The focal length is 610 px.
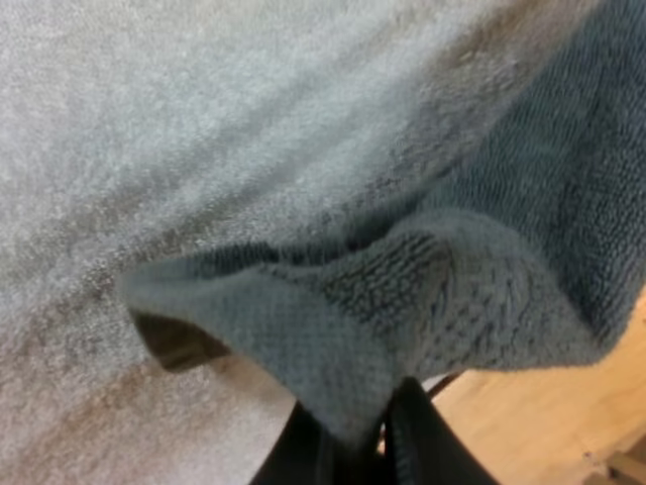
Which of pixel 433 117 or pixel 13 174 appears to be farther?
pixel 433 117

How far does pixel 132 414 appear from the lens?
1.017 feet

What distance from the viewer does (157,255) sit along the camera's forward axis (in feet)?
1.016

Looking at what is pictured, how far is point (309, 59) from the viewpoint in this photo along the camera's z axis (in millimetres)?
321

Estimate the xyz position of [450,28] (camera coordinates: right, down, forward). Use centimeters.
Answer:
(6.1, -12.1, 33.4)

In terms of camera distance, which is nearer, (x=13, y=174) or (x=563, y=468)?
(x=13, y=174)

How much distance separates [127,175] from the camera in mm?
306

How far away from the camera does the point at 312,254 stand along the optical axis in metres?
0.324

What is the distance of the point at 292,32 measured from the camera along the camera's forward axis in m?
0.319

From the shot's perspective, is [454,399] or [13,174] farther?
[454,399]

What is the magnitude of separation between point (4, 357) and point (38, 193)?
81 mm

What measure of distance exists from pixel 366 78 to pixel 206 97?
0.084 m

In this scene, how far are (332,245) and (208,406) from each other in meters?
0.105

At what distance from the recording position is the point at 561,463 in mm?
351

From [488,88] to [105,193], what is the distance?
0.209m

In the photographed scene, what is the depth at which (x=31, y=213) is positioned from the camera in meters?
0.299

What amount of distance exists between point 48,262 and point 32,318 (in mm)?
28

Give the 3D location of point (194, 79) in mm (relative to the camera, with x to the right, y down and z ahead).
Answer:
(-72, -88, 311)

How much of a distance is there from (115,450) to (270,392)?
81 millimetres

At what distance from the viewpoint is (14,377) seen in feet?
0.982

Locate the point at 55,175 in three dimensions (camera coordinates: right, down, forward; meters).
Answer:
(-0.137, -0.038, 0.300)
